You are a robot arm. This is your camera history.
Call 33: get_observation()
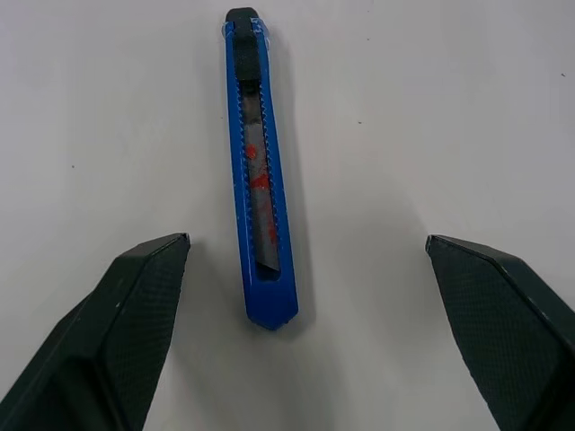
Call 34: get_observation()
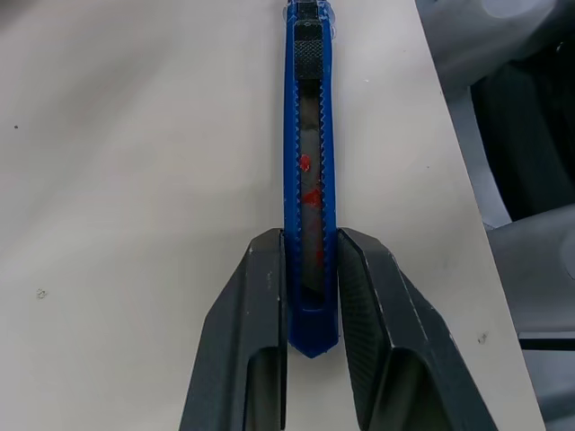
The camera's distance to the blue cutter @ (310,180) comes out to 0.103 m.
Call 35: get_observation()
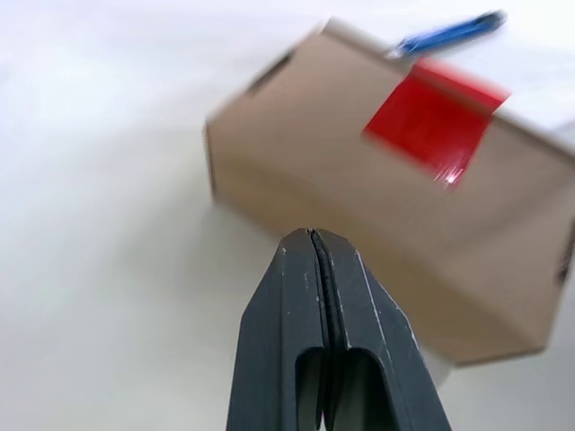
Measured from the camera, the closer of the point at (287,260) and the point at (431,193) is the point at (287,260).
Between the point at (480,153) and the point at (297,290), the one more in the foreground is the point at (297,290).
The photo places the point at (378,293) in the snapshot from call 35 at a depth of 0.066 m.
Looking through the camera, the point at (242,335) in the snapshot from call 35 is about 0.061 m away.
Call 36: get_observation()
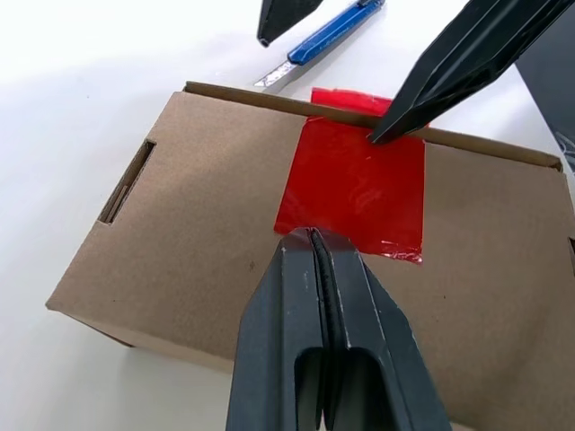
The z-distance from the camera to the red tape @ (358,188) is 0.115 m.
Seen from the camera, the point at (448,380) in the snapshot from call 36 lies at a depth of 0.086 m.
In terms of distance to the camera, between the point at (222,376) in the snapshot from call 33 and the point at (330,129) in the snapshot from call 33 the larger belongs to the point at (330,129) in the snapshot from call 33.
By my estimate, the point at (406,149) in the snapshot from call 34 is 0.116 m from the camera.
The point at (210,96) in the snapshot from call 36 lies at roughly 0.135 m from the camera.
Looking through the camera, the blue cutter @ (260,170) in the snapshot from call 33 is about 0.111 m away.
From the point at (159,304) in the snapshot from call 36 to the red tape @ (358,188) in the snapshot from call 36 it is 0.069 m.
